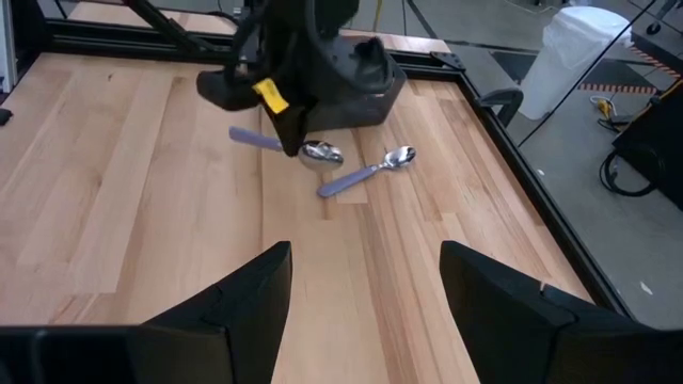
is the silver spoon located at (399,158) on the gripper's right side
Yes
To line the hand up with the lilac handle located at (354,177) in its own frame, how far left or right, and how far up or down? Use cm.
0.9 cm right, 9.2 cm down
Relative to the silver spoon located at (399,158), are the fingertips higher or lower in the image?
Lower
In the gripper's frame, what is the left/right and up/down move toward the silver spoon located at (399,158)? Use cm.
7.8 cm right, 7.7 cm down
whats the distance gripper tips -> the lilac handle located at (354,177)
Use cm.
About 37.4 cm
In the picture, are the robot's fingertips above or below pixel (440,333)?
Above
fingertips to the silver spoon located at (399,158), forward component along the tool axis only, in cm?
About 40.7 cm
